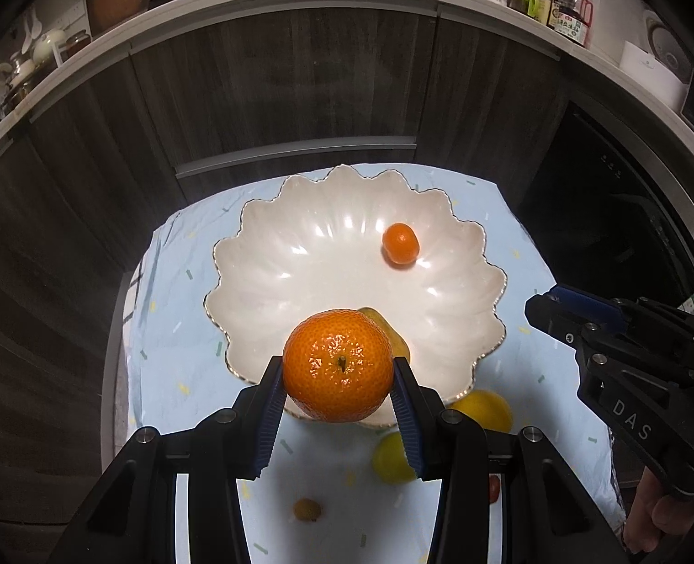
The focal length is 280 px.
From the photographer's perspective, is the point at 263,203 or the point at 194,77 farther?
the point at 194,77

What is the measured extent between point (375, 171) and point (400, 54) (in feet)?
0.92

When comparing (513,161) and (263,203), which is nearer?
(263,203)

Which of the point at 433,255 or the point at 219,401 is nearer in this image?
the point at 219,401

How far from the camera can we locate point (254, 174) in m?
0.61

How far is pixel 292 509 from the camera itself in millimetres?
187

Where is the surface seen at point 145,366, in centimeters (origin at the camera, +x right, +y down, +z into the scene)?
(-22.2, 9.1, 24.1)

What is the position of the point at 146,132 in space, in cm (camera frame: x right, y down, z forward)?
(-43.2, -33.2, 43.3)

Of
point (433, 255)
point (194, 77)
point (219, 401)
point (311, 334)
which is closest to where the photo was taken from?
point (311, 334)

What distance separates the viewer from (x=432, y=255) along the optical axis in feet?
1.05

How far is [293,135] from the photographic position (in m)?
0.55

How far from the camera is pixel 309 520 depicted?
174 millimetres

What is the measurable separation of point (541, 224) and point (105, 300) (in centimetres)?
138.8

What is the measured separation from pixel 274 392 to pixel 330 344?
1.04 inches

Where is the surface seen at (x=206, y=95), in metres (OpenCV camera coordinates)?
(-0.274, -0.374, 0.417)

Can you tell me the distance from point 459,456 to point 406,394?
0.03 m

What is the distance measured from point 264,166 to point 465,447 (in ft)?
2.18

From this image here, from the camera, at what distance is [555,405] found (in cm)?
23.4

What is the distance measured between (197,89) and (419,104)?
467 mm

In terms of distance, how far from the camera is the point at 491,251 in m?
0.35

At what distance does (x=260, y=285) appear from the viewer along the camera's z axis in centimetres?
28.8

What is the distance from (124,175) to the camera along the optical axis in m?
0.49

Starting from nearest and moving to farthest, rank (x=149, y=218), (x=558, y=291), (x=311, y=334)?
(x=311, y=334)
(x=558, y=291)
(x=149, y=218)
